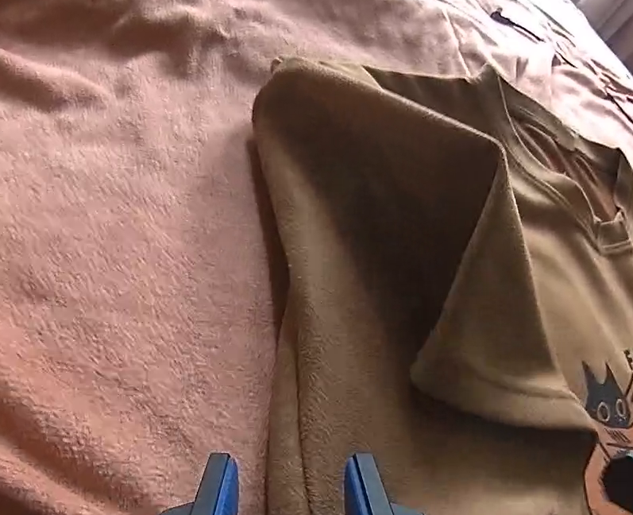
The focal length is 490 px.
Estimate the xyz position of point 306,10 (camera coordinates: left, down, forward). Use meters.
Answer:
(0.005, -0.174, 0.312)

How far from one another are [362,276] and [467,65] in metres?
0.262

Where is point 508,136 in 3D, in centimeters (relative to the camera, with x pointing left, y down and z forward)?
(-13.5, -8.9, 32.0)

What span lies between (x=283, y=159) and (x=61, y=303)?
4.38 inches

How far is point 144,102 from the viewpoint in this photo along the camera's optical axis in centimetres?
21.9

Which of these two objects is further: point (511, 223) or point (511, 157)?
point (511, 157)

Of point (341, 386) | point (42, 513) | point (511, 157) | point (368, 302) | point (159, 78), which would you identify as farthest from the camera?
point (511, 157)

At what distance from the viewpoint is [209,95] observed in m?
0.241

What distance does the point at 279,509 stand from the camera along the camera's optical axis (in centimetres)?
12.8

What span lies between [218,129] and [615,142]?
0.437 m

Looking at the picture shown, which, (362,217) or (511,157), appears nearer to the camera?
(362,217)

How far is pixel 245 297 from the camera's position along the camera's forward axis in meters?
0.181

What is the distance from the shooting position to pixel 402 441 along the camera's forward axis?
6.13 inches

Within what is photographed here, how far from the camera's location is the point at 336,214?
0.661 feet

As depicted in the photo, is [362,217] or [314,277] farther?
[362,217]

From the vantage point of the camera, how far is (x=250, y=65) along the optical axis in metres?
0.264

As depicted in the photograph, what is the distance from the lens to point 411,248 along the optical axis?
0.204 m

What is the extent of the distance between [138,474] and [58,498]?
0.086 ft

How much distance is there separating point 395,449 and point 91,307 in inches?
4.43

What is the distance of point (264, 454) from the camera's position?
147 mm

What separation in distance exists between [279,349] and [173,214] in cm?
7.0

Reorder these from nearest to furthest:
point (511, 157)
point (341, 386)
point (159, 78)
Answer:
point (341, 386) < point (159, 78) < point (511, 157)

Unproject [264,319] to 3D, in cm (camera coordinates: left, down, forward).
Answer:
(1.9, 2.3, 17.9)
